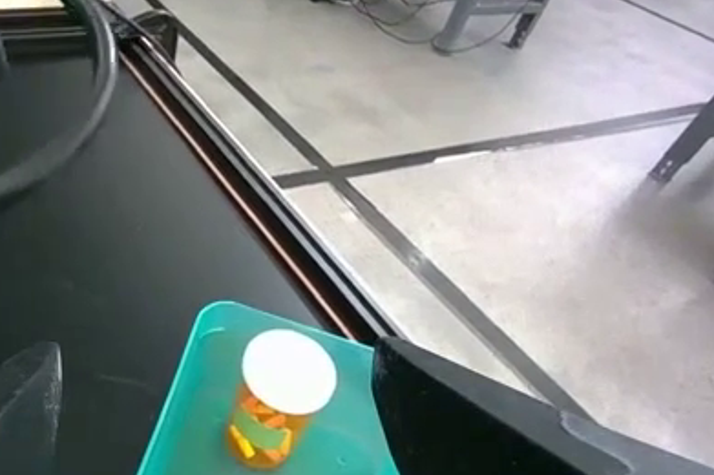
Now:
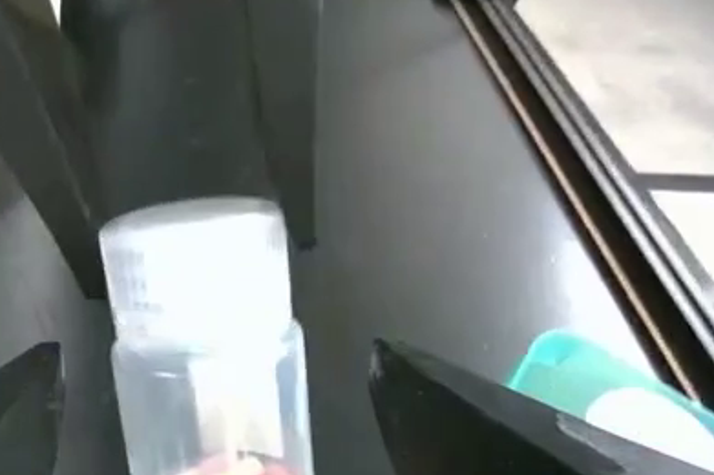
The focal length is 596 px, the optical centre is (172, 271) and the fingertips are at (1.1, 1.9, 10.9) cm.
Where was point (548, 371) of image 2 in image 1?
[222, 335]
